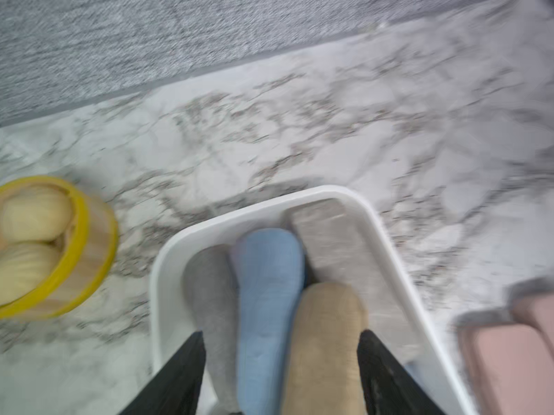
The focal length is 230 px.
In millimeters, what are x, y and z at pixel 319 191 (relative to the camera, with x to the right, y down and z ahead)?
(47, -17, 256)

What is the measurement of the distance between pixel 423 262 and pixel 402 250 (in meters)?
0.03

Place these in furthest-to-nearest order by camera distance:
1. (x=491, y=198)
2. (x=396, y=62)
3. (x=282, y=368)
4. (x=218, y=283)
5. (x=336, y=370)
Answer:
(x=396, y=62) → (x=491, y=198) → (x=218, y=283) → (x=282, y=368) → (x=336, y=370)

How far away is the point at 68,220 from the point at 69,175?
0.10 m

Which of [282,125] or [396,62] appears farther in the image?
[396,62]

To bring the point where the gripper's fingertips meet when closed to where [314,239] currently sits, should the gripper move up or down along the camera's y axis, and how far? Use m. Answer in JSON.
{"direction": "up", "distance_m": 0.022}

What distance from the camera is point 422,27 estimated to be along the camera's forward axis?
0.45 m

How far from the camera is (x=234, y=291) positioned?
0.825 feet

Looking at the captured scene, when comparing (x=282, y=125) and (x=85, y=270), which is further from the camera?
(x=282, y=125)

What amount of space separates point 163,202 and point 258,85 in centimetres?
24.7

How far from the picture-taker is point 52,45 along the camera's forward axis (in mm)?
369

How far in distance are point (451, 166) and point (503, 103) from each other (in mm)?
152

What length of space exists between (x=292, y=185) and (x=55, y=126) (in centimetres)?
41.9

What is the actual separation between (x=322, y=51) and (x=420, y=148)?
0.24 metres

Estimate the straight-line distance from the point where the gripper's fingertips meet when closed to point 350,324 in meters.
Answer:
0.11

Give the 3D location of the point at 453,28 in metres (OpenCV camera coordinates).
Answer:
(0.332, -0.317, 0.444)

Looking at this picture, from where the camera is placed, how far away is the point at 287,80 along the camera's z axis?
413 millimetres

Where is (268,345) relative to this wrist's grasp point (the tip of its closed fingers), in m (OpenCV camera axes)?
(-0.007, 0.059, 0.103)

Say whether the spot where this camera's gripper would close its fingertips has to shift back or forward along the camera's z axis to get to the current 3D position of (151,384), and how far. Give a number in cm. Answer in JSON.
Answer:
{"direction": "back", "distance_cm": 2.9}

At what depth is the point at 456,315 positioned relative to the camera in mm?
267

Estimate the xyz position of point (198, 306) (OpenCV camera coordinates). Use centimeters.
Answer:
(-8.4, 10.0, 24.8)

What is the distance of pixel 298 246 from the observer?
0.23 meters

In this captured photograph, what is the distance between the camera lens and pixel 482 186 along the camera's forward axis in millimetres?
324

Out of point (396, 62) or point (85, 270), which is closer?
point (85, 270)

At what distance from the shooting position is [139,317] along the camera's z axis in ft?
0.92

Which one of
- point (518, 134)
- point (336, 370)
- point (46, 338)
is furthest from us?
point (518, 134)

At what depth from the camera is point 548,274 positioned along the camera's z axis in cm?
28.0
